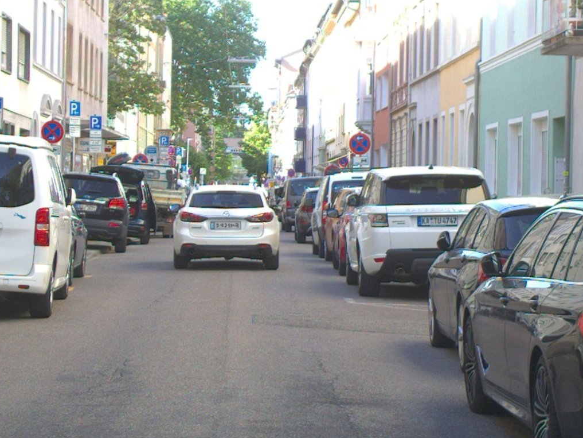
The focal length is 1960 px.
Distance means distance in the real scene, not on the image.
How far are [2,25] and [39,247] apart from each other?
27.8 metres

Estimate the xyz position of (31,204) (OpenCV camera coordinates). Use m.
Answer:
(-2.77, -0.15, 20.87)

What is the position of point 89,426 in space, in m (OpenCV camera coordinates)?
(-1.24, 1.26, 12.04)

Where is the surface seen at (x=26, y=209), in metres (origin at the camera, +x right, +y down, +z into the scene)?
(-2.84, -0.10, 20.89)

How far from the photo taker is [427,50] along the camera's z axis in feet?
216

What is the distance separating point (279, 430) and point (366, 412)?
1.17m

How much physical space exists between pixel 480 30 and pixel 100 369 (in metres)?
36.9

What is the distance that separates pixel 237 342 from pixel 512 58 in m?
27.5

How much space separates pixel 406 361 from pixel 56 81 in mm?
44804

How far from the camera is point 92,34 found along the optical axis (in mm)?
72575

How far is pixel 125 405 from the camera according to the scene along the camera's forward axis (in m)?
13.1

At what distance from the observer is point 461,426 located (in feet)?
41.2

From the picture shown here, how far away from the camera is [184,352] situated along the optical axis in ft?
56.3

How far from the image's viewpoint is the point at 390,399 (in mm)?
13893

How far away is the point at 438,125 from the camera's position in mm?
62956

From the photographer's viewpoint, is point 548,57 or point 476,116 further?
point 476,116

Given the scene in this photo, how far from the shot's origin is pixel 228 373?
49.8 feet

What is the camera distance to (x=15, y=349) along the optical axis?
1726 cm

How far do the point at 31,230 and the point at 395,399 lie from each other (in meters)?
7.83
